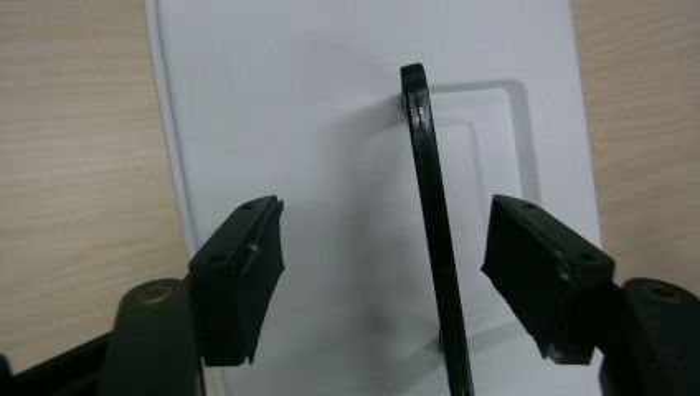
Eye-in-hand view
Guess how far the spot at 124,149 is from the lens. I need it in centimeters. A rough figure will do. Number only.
23
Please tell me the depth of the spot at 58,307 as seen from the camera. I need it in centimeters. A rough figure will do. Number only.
22
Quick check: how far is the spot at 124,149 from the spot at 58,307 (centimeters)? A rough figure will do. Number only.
11
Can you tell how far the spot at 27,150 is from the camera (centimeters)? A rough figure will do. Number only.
22
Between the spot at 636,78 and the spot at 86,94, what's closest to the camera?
spot at 86,94
